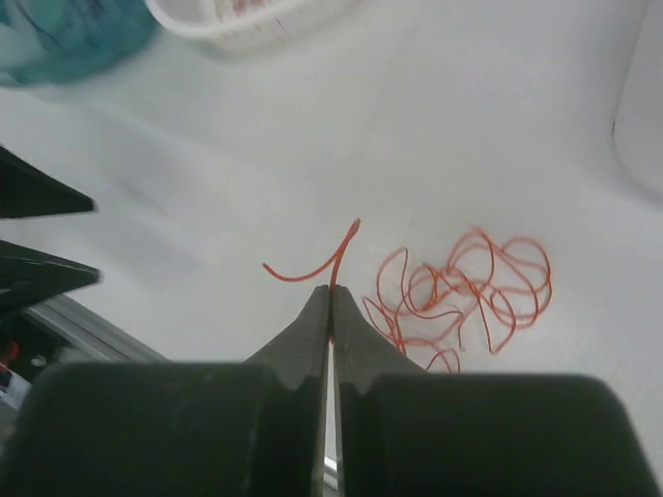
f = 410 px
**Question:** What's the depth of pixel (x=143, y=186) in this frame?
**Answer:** As far as I can tell, pixel (x=143, y=186) is 48.6 centimetres from the camera.

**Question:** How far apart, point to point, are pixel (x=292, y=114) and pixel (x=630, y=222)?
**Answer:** Straight-line distance, pixel (x=292, y=114) to pixel (x=630, y=222): 34.7 centimetres.

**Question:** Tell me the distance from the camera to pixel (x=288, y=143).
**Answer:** Pixel (x=288, y=143) sits 44.4 centimetres from the camera.

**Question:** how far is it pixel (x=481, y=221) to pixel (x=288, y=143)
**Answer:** The estimated distance from pixel (x=288, y=143) to pixel (x=481, y=221) is 21.9 centimetres.

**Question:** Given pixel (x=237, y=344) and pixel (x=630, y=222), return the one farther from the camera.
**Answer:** In this photo, of pixel (x=237, y=344) and pixel (x=630, y=222), the more distant one is pixel (x=237, y=344).

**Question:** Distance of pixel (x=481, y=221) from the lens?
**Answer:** Along the camera's viewing axis, pixel (x=481, y=221) is 39.2 centimetres out.

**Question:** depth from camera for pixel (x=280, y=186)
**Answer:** The range from the camera to pixel (x=280, y=186) is 44.4 centimetres.

